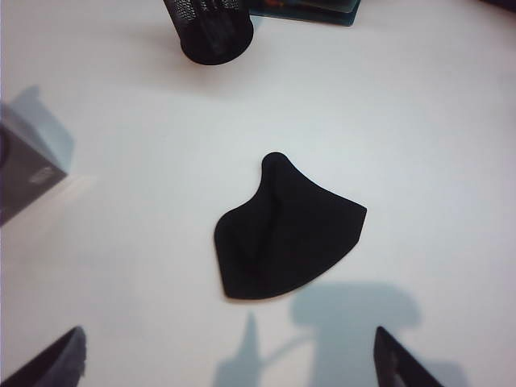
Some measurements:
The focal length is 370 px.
> The flat black fabric mask at (286, 229), relative to the gripper: left side or right side? Reply in plain English.
Aligning the TCP with the flat black fabric mask at (286, 229) requires a shift to the right.
> What's the approach distance from the fingertips to the flat black fabric mask at (286, 229)? Reply in plain English.
The forward distance from the fingertips along the tool axis to the flat black fabric mask at (286, 229) is 0.180 meters.
